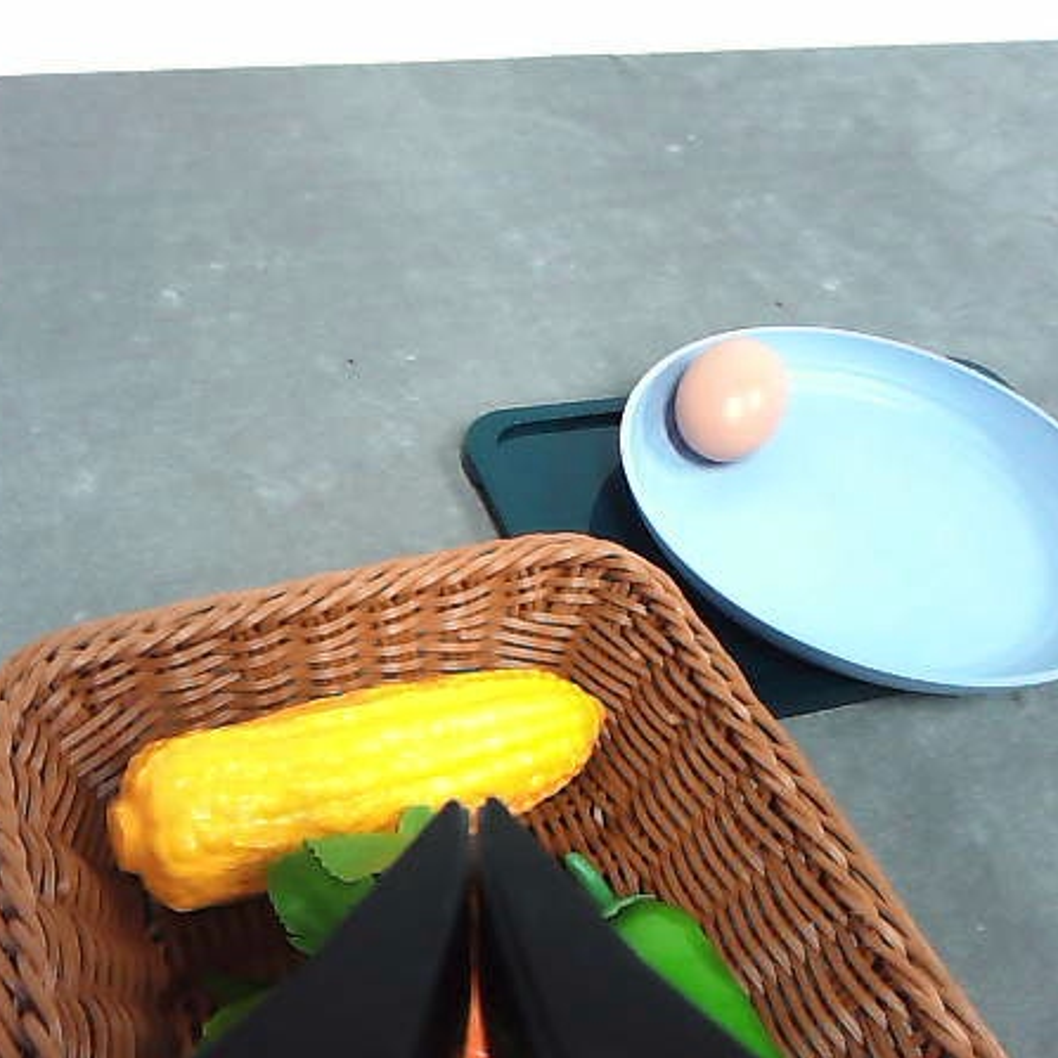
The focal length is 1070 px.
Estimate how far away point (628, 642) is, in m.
0.323
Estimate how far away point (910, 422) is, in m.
0.489
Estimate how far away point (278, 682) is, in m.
0.304
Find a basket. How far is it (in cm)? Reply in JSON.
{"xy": [697, 805], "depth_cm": 30.0}
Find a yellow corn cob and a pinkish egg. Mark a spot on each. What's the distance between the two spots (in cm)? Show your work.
Yellow corn cob: at (211, 803), depth ≈ 25.4 cm
Pinkish egg: at (732, 389), depth ≈ 43.3 cm
Difference across the image ≈ 20.8 cm
Depth difference = 43.3 − 25.4 = 17.9 cm
Total distance = √(difference across the image² + depth difference²) = √(20.8² + 17.9²) = 27.4 cm
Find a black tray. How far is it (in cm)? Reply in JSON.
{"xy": [543, 462], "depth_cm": 44.5}
